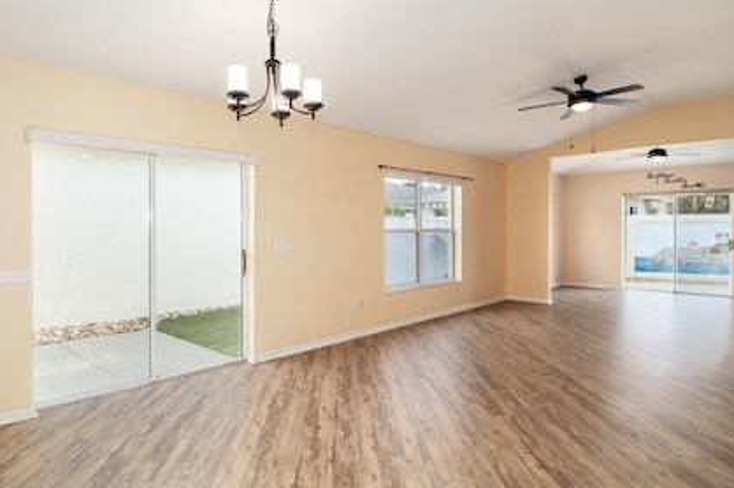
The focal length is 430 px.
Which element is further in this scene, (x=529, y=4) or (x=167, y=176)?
(x=167, y=176)

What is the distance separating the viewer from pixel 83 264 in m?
3.60

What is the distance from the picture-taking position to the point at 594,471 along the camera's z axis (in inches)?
100

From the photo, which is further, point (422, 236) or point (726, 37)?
point (422, 236)

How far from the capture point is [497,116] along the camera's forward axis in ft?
19.1

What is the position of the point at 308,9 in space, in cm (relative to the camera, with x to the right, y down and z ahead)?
(-41, -162, 290)

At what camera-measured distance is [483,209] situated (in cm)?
798

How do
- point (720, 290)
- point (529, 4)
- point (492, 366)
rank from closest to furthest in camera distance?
1. point (529, 4)
2. point (492, 366)
3. point (720, 290)

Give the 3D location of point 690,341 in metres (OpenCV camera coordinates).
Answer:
(3.91, 1.17, 5.45)

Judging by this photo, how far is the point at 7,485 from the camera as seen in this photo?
232cm

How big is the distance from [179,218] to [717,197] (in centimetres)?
1049

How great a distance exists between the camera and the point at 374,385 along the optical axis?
390 centimetres

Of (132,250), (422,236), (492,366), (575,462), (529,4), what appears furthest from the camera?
(422,236)

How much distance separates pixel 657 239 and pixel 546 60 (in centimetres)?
791

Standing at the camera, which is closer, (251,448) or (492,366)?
(251,448)

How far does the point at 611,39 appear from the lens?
391 centimetres

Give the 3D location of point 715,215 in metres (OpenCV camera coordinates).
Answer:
(7.34, -0.64, 9.43)

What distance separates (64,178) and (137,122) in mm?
753

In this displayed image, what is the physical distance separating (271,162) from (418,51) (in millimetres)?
1881

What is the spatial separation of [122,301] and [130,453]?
1.57 meters

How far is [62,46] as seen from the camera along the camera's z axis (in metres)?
2.94

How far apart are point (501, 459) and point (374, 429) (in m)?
0.84

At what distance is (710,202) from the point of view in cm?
941
